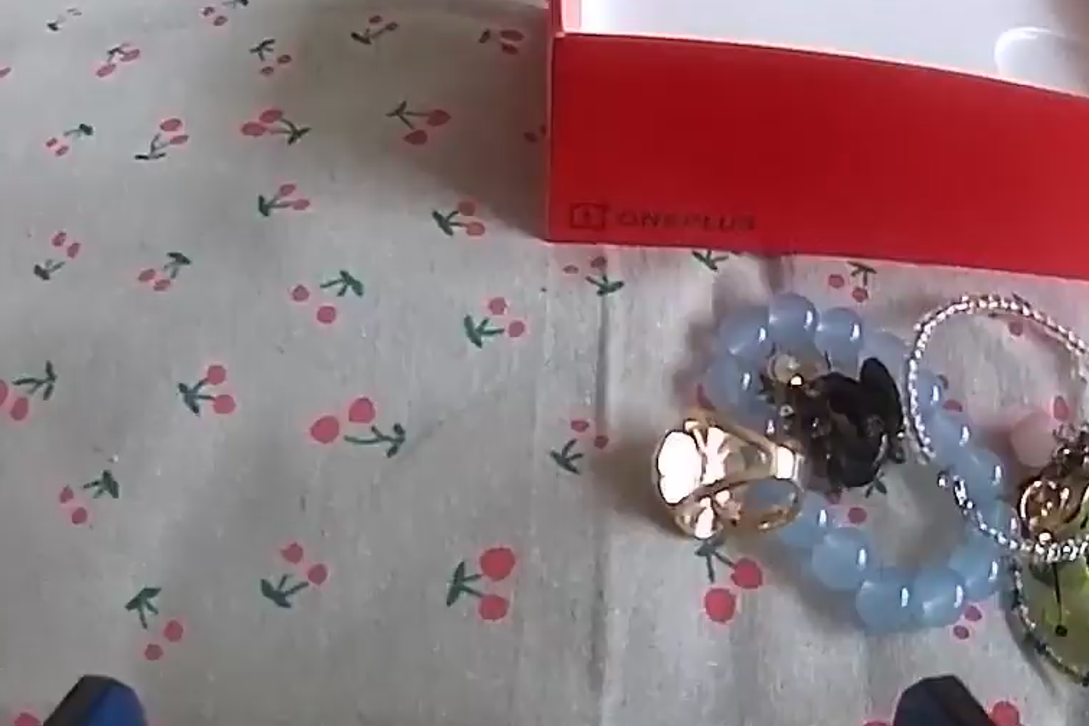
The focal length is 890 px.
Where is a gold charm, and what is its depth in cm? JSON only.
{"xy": [706, 463], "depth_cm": 16.8}
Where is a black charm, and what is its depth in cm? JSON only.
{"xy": [841, 424], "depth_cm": 16.9}
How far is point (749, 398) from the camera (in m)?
0.176
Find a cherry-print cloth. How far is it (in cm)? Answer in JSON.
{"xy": [58, 274], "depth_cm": 18.8}
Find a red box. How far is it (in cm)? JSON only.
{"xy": [697, 118], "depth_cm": 16.0}
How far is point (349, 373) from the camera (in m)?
0.176
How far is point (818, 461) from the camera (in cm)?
16.9
